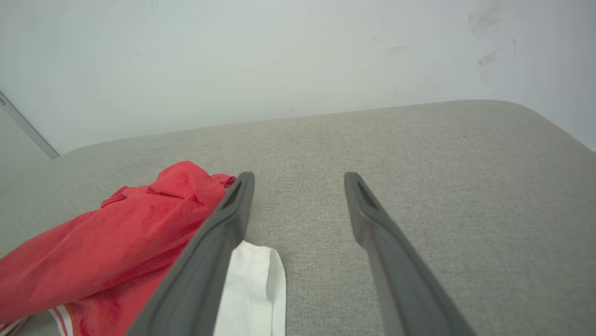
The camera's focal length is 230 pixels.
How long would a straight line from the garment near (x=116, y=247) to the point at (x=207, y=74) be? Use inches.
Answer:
Roughly 20.3 in in a straight line.
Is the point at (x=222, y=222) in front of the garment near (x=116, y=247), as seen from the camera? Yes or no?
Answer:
yes
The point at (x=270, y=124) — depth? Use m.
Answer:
Maybe 0.463 m.
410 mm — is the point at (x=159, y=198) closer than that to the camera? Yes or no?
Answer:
yes
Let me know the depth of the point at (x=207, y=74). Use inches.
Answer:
Looks like 23.4 in.
